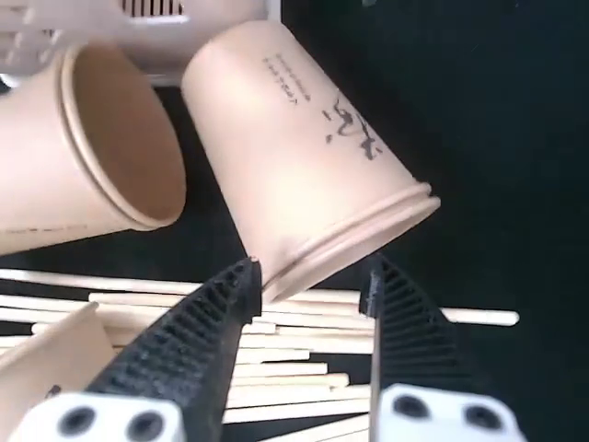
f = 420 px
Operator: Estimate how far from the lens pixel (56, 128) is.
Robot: around 12.8 centimetres
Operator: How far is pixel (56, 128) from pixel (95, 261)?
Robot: around 9.0 centimetres
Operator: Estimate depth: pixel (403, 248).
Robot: around 18.9 centimetres
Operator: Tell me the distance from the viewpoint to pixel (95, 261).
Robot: around 20.0 centimetres
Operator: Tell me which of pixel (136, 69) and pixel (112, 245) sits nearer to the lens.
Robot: pixel (136, 69)
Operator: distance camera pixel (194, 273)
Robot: around 19.6 centimetres
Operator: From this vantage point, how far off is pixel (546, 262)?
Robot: around 18.3 centimetres
